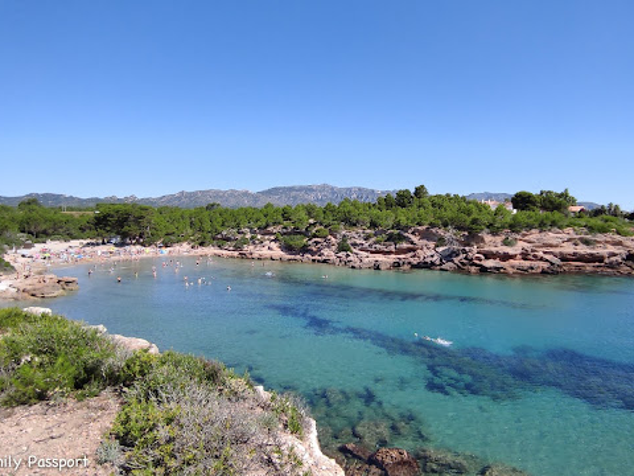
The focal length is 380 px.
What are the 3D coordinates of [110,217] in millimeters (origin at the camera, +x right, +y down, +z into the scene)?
(-33739, -3363, 65573)

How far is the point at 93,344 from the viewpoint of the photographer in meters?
9.29

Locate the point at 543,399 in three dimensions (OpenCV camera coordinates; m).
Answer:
(8.15, 5.81, 13.25)

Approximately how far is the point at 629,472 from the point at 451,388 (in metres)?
5.73

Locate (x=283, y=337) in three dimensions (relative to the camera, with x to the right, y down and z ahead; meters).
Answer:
(-1.73, 5.31, 20.59)

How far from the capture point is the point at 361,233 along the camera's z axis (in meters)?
55.3

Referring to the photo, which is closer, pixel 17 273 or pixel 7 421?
pixel 7 421

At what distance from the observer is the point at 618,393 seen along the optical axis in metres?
13.7

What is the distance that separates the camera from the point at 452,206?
5731 centimetres

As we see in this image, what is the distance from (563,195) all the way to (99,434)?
3346 inches

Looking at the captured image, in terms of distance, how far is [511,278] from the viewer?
39550mm

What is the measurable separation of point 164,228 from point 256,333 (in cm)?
5363

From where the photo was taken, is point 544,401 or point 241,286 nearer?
point 544,401

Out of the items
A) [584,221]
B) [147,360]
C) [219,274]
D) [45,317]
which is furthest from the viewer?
[584,221]

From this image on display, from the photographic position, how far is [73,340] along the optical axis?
9032 mm

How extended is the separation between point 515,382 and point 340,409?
737 centimetres

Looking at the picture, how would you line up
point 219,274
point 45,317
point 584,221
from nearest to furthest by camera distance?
point 45,317
point 219,274
point 584,221

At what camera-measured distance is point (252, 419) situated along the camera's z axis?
697 centimetres

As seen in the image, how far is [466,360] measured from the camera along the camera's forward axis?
17102 millimetres

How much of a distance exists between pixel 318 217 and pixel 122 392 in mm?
55855

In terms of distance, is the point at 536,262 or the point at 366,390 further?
the point at 536,262

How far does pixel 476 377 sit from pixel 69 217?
80555mm

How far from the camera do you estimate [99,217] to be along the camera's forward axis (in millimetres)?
66927
